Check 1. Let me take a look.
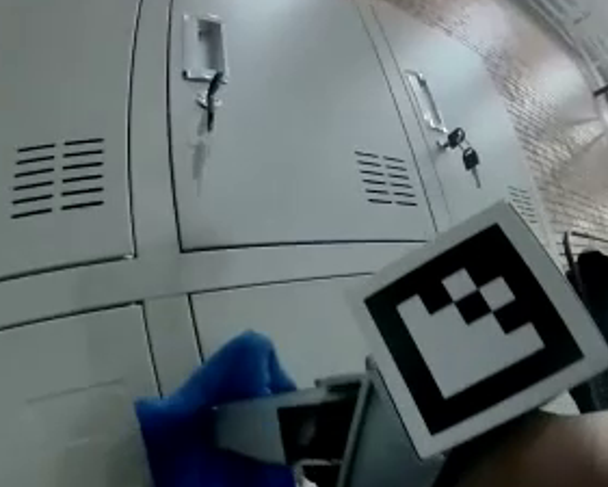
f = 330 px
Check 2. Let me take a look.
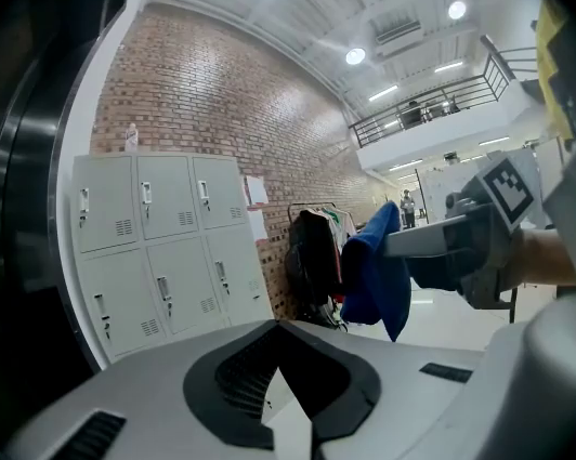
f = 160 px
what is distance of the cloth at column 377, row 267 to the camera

16 cm

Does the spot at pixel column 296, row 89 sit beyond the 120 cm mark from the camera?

yes

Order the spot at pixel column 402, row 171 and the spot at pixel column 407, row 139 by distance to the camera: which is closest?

the spot at pixel column 407, row 139

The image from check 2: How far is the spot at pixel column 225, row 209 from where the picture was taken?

90 cm

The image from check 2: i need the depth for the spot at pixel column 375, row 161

448 cm

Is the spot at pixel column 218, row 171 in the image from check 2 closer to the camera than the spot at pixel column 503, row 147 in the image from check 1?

no

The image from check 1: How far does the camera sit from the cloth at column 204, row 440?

16 cm

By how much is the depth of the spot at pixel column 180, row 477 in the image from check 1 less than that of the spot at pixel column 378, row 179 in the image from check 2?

535 cm

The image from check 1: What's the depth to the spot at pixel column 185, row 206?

25 cm

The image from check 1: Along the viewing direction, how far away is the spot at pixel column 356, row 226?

31 cm

